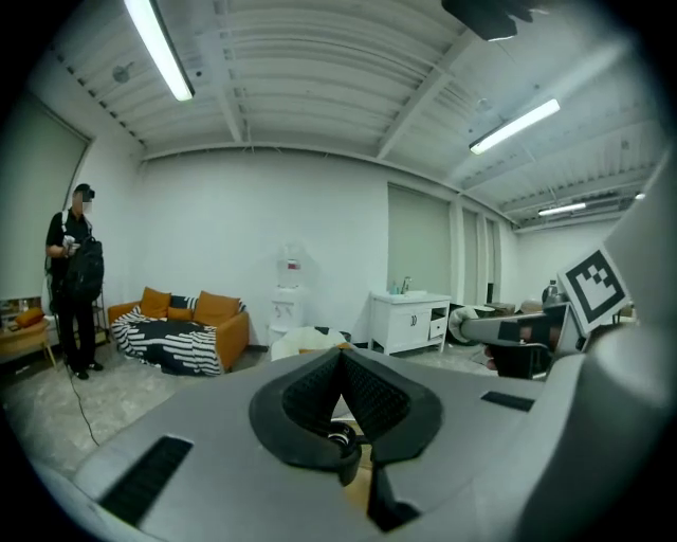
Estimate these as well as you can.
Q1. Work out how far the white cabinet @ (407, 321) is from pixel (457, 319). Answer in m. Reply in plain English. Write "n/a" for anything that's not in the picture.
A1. Approximately 1.67 meters.

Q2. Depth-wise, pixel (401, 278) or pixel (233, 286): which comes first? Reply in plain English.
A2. The closer one is pixel (233, 286).

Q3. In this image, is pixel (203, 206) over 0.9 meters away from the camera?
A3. Yes

